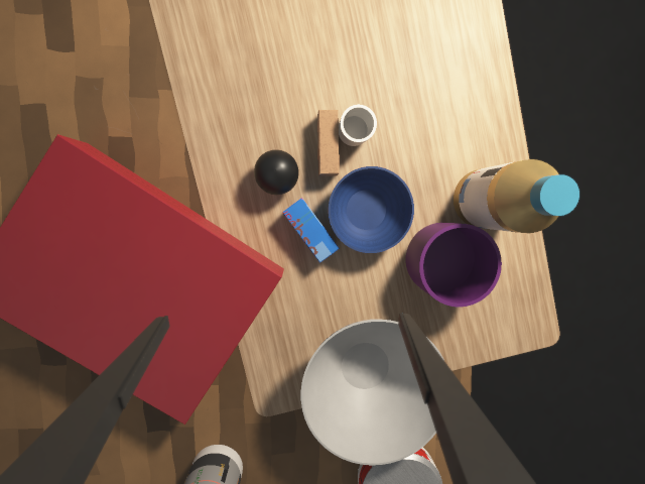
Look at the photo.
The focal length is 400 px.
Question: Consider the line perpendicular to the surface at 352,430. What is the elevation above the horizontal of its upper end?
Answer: 34°.

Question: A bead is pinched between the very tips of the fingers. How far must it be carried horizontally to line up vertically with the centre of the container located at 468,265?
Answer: 6.1 inches.

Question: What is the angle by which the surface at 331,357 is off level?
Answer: 50°.

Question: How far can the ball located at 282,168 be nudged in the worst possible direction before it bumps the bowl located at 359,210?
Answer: 1.4 inches.

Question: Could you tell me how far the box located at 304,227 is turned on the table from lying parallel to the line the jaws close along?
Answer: 54°.

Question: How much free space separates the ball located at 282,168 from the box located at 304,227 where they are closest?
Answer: 0.5 inches.

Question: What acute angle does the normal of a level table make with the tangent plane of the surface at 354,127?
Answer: 90°.

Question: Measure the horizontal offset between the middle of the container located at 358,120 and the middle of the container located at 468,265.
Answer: 6.4 inches.

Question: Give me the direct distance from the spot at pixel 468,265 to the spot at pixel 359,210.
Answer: 5.1 inches.

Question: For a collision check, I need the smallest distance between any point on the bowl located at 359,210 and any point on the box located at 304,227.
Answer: 0.2 inches.

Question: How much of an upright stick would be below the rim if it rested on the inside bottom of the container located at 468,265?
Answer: 1.9 inches.

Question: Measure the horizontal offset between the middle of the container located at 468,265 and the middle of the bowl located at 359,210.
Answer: 3.8 inches.

